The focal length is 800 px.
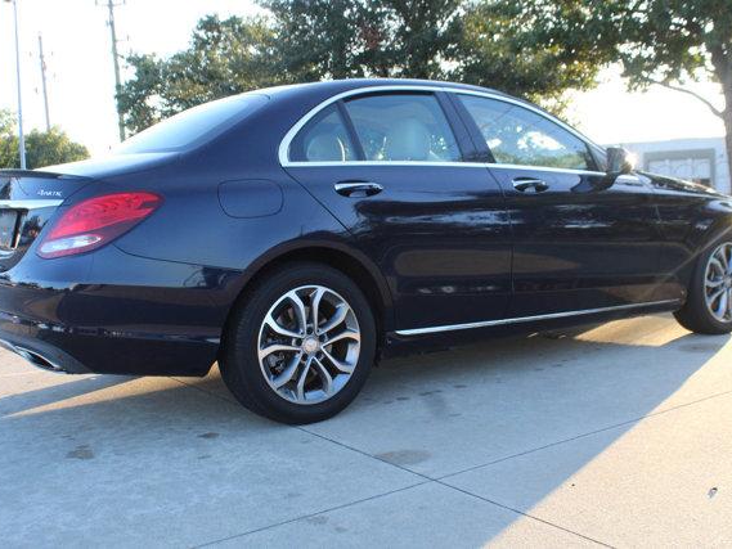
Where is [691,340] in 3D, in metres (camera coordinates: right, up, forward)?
(2.34, -0.47, 5.70)

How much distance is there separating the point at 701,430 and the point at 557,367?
1375 mm

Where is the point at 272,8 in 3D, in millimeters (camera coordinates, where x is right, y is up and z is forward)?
(-2100, 5956, 17813)

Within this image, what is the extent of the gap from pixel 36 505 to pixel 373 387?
2.08 meters

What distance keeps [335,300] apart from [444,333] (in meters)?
0.72

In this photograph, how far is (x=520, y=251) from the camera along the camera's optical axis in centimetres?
455

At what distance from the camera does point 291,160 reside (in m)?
3.91

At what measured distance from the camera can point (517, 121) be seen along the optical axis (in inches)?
193

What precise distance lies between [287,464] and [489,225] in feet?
5.93

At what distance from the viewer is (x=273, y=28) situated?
19.1 m

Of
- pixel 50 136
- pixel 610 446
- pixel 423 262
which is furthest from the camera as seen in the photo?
pixel 50 136

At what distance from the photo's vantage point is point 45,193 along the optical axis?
361 cm

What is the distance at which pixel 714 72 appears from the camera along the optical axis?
1156cm

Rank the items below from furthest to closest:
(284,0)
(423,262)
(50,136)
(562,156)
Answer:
(50,136)
(284,0)
(562,156)
(423,262)

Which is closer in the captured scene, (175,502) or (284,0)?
(175,502)

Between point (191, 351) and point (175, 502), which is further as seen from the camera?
point (191, 351)

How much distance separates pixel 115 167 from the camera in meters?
3.66

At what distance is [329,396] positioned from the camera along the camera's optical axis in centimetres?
397

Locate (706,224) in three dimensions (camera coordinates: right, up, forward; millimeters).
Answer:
(2409, 354, 5604)

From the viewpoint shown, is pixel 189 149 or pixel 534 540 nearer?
pixel 534 540

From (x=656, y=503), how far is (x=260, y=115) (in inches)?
98.9

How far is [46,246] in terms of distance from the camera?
348cm

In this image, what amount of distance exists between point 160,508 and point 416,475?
1.01 metres
